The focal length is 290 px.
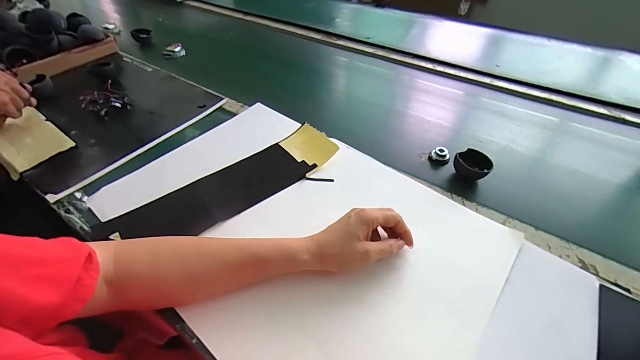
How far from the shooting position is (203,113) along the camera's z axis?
659mm

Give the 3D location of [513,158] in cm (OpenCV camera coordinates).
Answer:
(36.2, -4.1, 54.9)

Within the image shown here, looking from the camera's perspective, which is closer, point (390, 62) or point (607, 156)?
point (607, 156)

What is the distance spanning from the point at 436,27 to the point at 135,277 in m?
1.187

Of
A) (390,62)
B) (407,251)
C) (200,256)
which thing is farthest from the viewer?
(390,62)

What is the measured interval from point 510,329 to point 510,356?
3.0 centimetres

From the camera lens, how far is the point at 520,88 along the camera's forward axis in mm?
746

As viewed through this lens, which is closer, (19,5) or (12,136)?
(12,136)

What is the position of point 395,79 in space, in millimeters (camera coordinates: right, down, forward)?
(202, -269, 789)

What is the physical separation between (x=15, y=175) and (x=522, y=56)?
1359 mm

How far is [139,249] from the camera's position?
34.0cm

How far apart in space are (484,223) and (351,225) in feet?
0.723

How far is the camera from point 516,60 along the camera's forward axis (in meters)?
0.983

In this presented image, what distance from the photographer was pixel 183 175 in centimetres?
60.9

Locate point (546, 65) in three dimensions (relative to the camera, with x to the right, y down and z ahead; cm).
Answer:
(73.1, -37.0, 94.9)

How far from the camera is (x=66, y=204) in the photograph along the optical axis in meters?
0.481

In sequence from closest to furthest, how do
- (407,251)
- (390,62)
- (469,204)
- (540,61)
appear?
(407,251)
(469,204)
(390,62)
(540,61)

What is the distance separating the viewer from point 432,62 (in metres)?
0.841

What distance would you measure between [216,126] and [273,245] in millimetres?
361

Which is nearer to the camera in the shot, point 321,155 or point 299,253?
point 299,253

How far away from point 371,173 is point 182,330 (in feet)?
1.145

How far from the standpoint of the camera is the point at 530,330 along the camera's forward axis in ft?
1.089

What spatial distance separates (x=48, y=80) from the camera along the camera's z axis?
2.332ft
